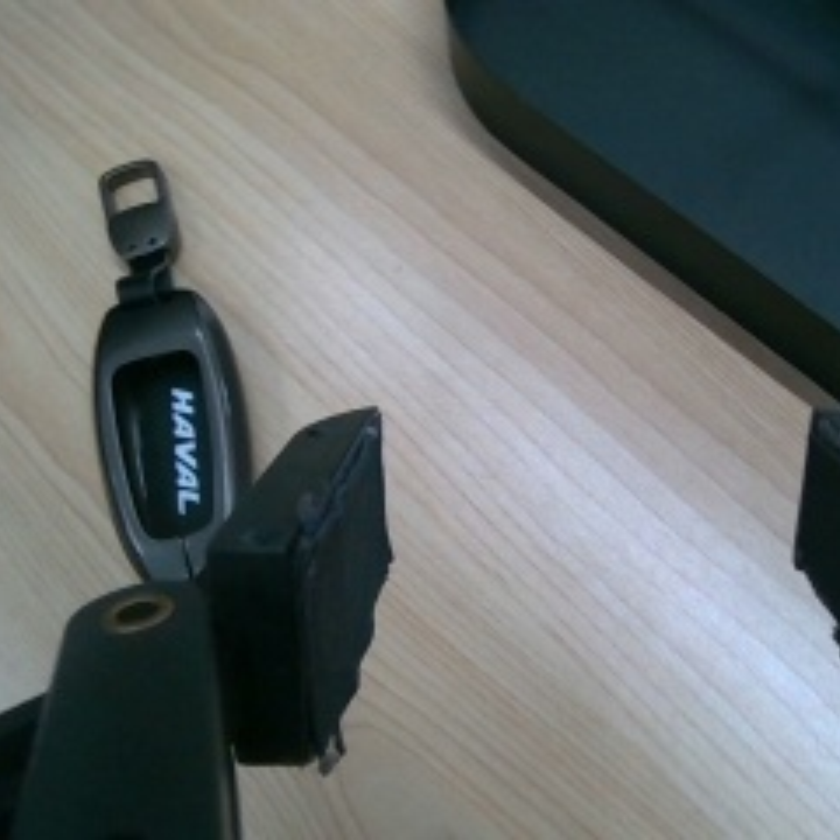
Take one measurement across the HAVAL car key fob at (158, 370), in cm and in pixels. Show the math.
Physical span ≈ 3.8 cm
Edges: (94, 379), (233, 361)
Span in the image = √((233 - 94)² + (379 - 361)²) = 140 px
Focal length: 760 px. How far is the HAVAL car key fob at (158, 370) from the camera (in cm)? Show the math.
Distance from the camera = focal length · physical span / span in the image = 760 · 3.8 / 140 = 20.6 cm
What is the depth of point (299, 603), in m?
0.068
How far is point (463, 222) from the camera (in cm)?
25.7
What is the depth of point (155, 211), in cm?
24.7
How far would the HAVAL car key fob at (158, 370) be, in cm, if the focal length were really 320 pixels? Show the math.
Distance from the camera = focal length · physical span / span in the image = 320 · 3.8 / 140 = 8.7 cm
